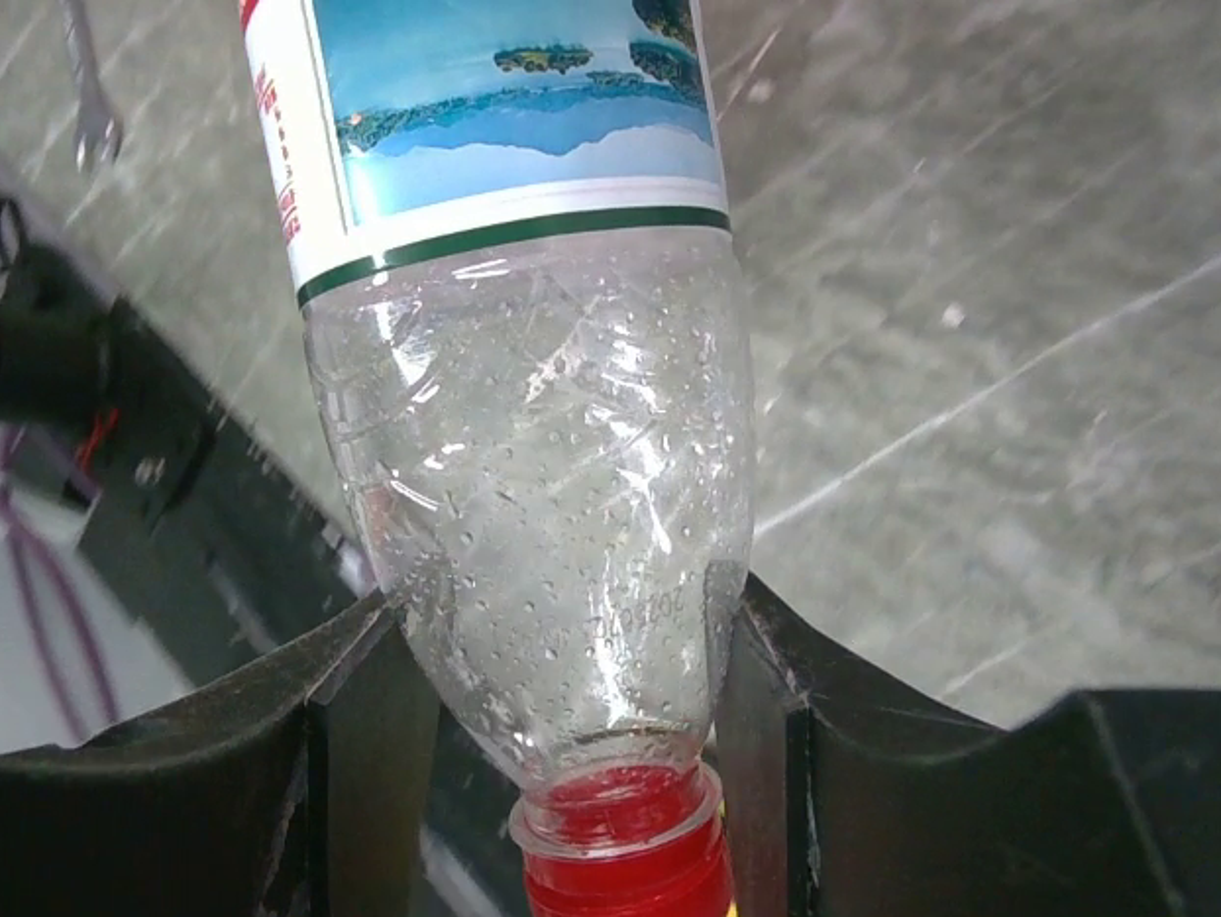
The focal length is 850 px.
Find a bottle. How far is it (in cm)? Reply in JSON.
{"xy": [534, 393], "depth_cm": 9.9}
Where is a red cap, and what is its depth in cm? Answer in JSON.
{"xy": [623, 884], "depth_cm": 11.0}
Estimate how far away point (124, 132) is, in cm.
48.1
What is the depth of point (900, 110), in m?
0.29
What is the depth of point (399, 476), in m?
0.10
